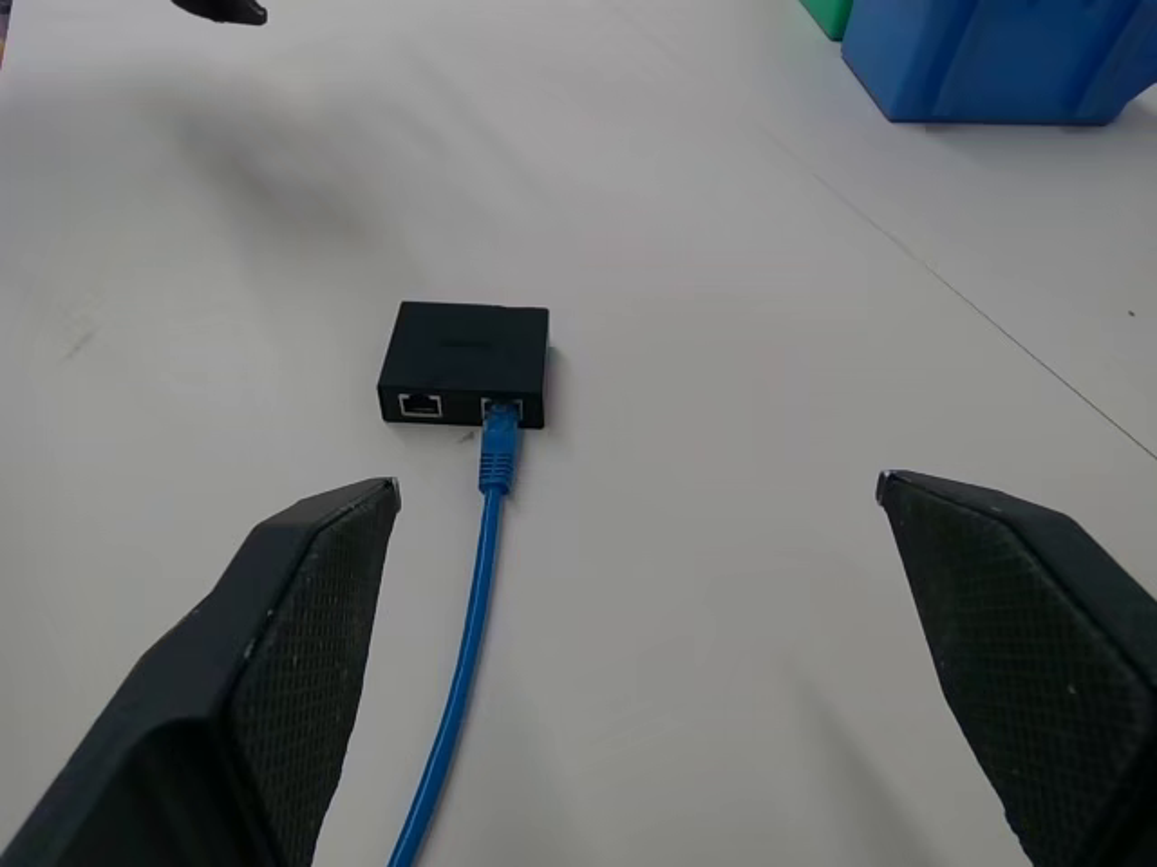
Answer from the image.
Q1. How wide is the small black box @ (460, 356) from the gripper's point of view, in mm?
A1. 52 mm

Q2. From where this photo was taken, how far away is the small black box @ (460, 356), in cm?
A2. 23.3 cm

